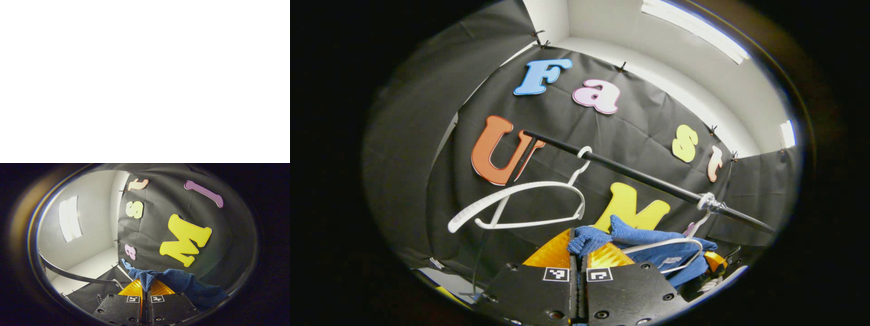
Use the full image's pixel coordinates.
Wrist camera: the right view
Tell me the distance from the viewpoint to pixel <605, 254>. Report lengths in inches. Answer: 3.5 in
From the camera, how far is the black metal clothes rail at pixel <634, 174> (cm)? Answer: 21.7 cm
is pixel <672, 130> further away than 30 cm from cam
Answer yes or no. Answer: yes
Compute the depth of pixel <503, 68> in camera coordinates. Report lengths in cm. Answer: 52.6 cm
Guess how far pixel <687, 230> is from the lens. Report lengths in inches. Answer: 21.9 in
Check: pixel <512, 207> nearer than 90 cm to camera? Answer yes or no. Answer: yes
